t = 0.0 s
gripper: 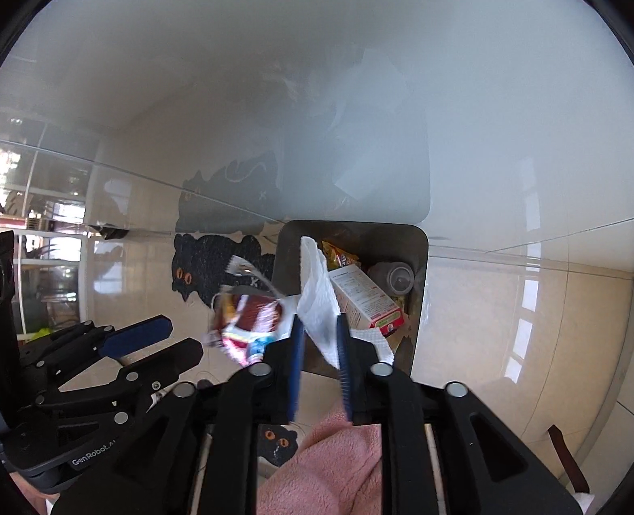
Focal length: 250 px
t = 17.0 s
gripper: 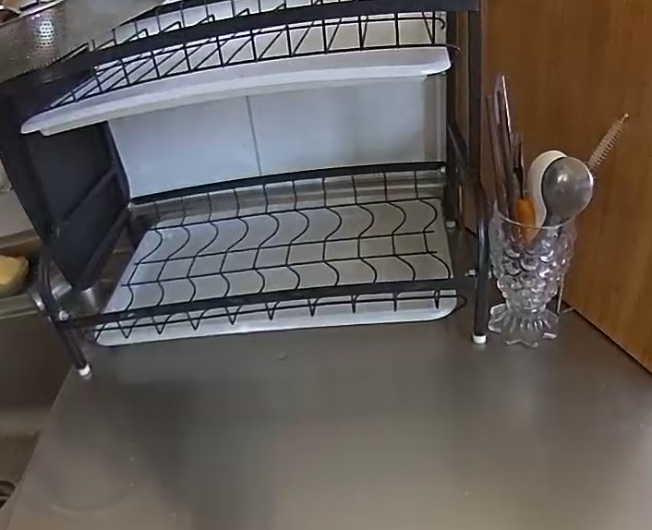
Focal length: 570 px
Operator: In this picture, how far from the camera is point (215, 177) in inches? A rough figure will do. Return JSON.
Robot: {"value_in": 28}
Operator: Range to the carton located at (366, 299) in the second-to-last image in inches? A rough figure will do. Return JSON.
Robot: {"value_in": 13}
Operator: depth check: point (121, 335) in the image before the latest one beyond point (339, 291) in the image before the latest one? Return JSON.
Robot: {"value": false}
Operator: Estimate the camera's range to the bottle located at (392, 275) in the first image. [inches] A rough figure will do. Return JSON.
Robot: {"value_in": 15}
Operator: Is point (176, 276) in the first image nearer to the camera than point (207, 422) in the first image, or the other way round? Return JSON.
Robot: {"value": "point (207, 422) in the first image"}
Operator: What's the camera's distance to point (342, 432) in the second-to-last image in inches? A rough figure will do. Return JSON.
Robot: {"value_in": 18}
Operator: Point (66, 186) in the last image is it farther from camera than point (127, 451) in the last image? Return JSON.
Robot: {"value": true}
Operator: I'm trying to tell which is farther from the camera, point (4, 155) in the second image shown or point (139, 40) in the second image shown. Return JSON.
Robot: {"value": "point (4, 155) in the second image shown"}
